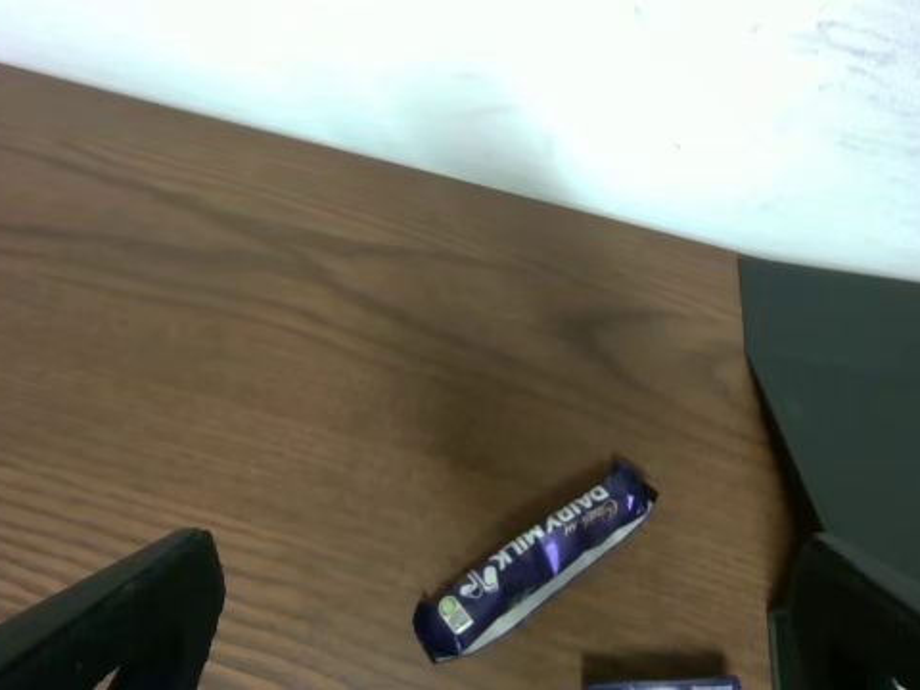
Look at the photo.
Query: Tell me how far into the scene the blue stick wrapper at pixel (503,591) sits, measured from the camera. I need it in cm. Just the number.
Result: 31.3
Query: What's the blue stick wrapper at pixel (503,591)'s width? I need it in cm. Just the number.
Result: 3.6
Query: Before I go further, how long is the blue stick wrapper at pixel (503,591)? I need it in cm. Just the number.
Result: 14.5
